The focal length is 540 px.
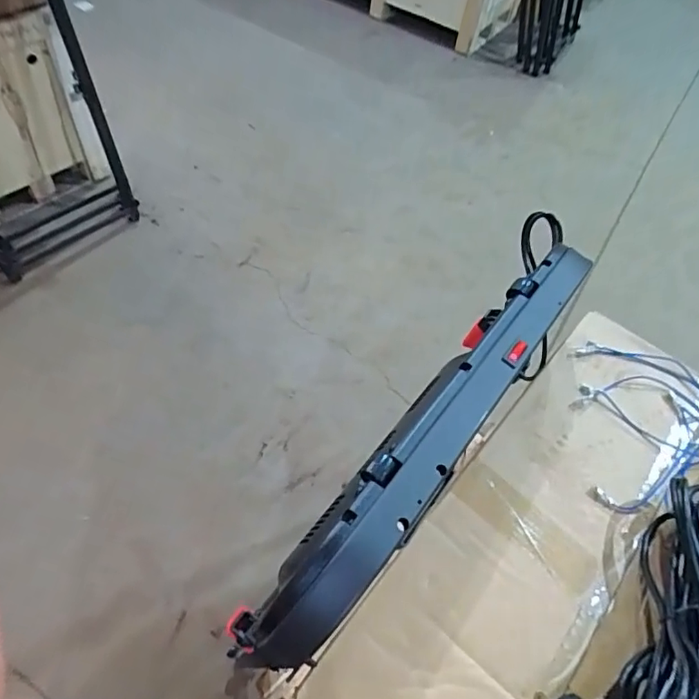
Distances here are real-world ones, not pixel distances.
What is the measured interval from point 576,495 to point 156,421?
1304 millimetres

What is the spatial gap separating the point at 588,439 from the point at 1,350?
166.8 centimetres

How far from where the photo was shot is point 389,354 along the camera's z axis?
70.72 inches

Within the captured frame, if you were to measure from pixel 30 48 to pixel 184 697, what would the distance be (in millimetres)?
1970

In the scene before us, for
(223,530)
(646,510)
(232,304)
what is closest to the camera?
(646,510)

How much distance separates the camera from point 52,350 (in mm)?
1653

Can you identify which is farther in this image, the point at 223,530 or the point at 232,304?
the point at 232,304

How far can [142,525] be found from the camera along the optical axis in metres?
1.409

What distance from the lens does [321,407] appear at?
161.7 centimetres

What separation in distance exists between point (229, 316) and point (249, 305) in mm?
79

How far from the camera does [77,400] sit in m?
1.585

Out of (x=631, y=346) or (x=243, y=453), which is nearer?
(x=631, y=346)

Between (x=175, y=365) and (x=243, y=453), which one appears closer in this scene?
(x=243, y=453)

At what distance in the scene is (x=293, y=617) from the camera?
361mm

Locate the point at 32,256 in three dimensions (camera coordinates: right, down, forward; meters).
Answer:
(-1.150, -0.336, 1.958)

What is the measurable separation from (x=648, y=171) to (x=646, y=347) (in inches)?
72.28

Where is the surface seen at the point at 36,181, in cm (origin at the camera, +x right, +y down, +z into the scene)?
(-112.7, -60.6, 195.0)

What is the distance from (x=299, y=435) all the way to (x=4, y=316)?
1.009 meters

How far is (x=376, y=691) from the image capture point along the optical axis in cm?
42.7

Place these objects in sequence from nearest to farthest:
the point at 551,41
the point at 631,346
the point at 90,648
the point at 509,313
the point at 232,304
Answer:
the point at 509,313, the point at 631,346, the point at 90,648, the point at 232,304, the point at 551,41

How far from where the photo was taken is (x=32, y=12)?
1.702m

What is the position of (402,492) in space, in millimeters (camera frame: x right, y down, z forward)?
(37, 102, 383)

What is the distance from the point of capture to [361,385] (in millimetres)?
1653
